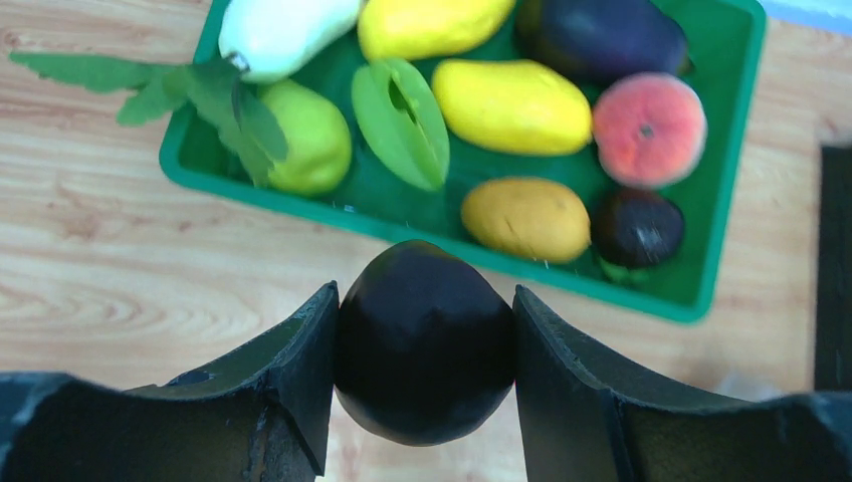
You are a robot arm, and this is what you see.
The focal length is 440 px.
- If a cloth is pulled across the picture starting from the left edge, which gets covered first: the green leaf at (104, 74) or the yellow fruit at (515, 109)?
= the green leaf
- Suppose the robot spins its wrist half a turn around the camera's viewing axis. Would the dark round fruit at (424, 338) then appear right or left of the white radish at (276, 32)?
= left
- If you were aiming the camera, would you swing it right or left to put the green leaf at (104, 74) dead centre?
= left
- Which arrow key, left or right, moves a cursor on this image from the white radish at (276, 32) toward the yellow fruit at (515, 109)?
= right
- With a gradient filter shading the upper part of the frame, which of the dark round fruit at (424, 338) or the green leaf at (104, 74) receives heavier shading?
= the green leaf
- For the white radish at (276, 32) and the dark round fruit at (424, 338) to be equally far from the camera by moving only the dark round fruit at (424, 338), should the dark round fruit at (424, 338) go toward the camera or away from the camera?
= away from the camera
